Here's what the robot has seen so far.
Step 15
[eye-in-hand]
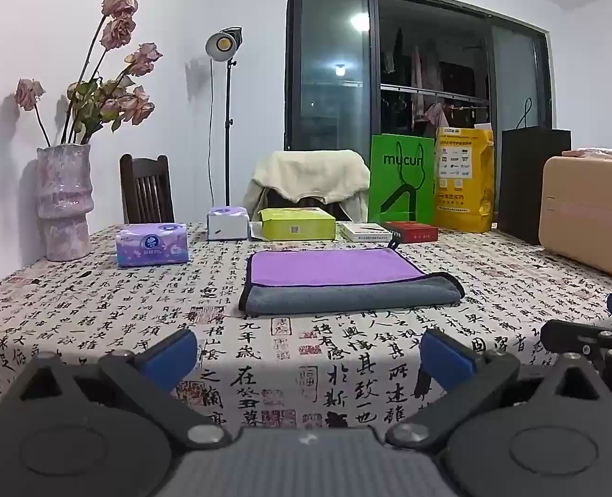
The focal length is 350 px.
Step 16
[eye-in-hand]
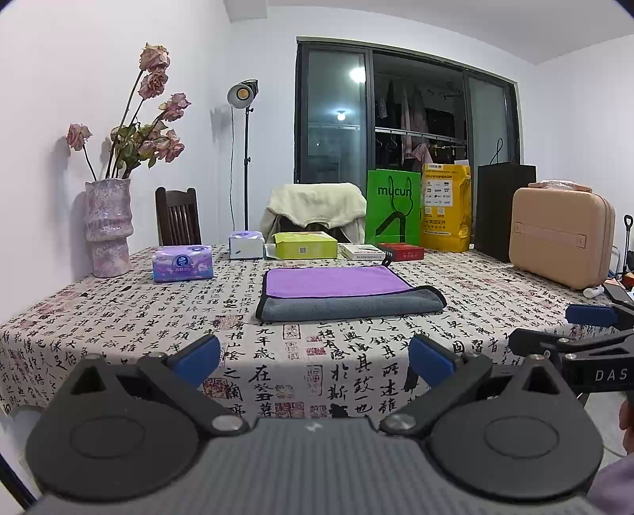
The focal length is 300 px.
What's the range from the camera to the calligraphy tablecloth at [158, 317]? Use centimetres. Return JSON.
{"result_cm": 40.6}
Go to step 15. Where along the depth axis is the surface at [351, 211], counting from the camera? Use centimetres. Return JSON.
{"result_cm": 180.0}
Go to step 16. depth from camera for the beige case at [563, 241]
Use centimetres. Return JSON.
{"result_cm": 52.2}
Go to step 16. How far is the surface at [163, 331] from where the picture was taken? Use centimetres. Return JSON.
{"result_cm": 36.2}
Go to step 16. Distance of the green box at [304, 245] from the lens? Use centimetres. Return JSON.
{"result_cm": 80.8}
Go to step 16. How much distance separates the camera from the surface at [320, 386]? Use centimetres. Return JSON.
{"result_cm": 31.7}
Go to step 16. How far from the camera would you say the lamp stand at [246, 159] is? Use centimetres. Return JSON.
{"result_cm": 197.2}
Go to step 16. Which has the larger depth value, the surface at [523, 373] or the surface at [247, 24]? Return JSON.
{"result": "surface at [247, 24]"}
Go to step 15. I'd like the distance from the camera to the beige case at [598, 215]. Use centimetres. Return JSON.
{"result_cm": 52.7}
